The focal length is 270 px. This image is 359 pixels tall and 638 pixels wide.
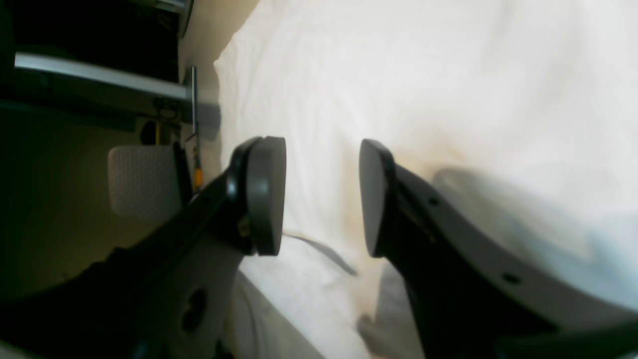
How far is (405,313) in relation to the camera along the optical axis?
0.18 meters

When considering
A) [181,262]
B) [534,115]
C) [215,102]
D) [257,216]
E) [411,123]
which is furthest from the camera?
[215,102]

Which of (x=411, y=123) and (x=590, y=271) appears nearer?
(x=590, y=271)

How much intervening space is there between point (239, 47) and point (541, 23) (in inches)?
17.50

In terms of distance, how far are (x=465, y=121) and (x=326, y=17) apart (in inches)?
6.72

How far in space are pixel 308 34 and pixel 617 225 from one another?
10.59 inches

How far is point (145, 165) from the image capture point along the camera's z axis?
1.49 m

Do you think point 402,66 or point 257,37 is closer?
point 402,66

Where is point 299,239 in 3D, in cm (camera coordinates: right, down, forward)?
(-2.2, 6.5, 29.9)

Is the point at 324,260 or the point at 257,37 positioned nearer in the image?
the point at 324,260

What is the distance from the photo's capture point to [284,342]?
0.33 m

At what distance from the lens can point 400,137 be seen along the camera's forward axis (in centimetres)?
18.1

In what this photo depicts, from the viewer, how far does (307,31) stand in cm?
27.5

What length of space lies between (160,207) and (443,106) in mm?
1675

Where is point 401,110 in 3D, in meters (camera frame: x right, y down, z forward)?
(0.054, -0.045, 0.180)

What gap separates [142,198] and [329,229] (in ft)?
5.37

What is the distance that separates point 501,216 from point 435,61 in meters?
0.09

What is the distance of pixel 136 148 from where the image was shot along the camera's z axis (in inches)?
58.51

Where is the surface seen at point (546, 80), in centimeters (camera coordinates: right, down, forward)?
(9.8, -4.3, 11.6)

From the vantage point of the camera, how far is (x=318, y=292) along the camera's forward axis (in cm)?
26.6

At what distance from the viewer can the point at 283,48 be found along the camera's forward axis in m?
0.32

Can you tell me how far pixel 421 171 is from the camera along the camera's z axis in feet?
0.55

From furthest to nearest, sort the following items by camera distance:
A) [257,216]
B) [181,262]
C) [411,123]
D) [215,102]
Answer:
[215,102], [411,123], [257,216], [181,262]
